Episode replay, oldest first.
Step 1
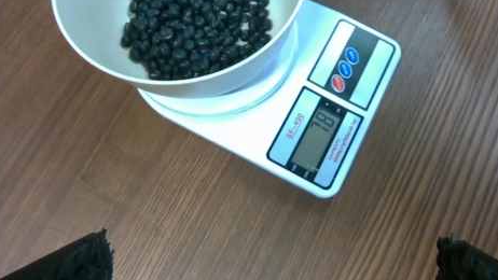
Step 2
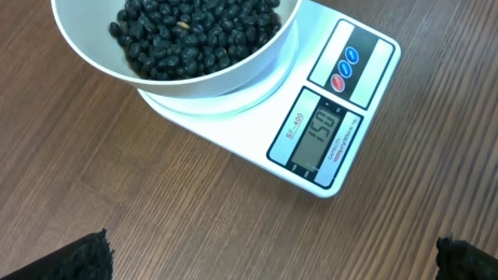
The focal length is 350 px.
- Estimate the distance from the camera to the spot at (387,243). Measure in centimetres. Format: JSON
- {"estimate_cm": 26.5}
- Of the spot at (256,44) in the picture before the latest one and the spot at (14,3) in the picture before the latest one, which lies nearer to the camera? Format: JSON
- {"estimate": "spot at (256,44) in the picture before the latest one"}
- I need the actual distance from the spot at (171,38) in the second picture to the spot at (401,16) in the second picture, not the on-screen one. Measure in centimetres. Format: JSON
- {"estimate_cm": 21.3}
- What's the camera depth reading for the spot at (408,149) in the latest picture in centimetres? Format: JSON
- {"estimate_cm": 28.3}
